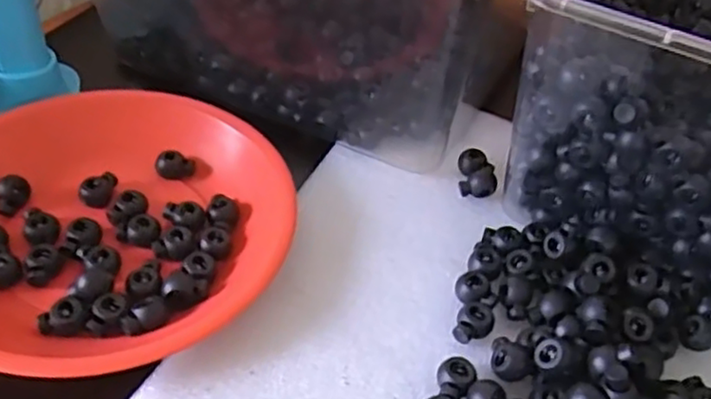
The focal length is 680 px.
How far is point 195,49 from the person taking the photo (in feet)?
1.49

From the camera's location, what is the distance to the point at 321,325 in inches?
13.00

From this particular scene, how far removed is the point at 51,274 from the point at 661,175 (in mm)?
303

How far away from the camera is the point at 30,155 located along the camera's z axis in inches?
15.28

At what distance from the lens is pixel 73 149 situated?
400 mm

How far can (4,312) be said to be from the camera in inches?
12.93

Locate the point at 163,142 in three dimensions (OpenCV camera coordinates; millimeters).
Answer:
(-117, -34, 413)

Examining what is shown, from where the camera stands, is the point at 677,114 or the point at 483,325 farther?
the point at 677,114

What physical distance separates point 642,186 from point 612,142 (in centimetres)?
2.7

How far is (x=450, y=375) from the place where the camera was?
0.31m

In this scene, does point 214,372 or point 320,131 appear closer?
point 214,372

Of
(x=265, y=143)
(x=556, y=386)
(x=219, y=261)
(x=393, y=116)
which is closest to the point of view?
(x=556, y=386)

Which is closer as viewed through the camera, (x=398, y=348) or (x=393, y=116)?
(x=398, y=348)

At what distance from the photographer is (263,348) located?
0.32 m

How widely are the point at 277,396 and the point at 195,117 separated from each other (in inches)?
7.56

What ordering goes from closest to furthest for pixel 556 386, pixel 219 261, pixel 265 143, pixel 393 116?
pixel 556 386, pixel 219 261, pixel 265 143, pixel 393 116

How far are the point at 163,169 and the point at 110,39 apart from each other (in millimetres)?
135

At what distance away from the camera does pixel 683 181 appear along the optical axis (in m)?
0.32

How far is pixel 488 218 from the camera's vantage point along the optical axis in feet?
1.29

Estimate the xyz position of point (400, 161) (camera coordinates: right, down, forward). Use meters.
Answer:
(0.028, -0.023, 0.422)

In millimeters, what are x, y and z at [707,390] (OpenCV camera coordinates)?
(161, 88, 310)

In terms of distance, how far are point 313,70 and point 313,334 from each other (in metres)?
0.20

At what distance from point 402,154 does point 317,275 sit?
0.11 meters
